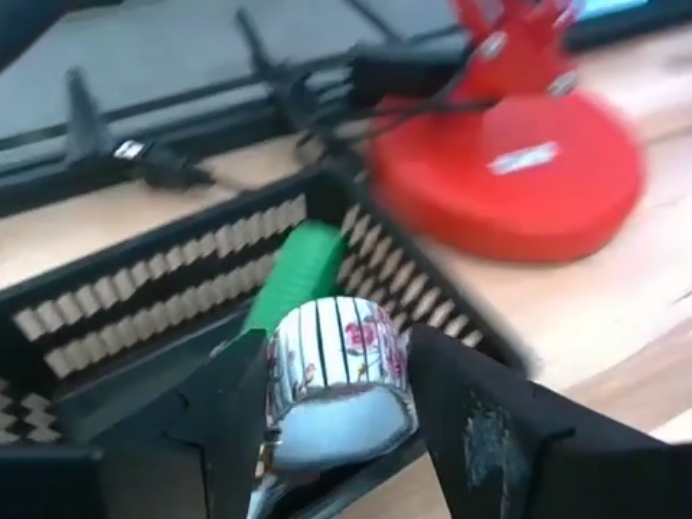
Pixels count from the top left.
| sideways alignment to the green cylinder at pixel (297, 273) | left: 11 mm |
| gripper tip distance to the black tray at pixel (9, 338) | 123 mm |
| the green cylinder at pixel (297, 273) z distance from camera | 172 mm |
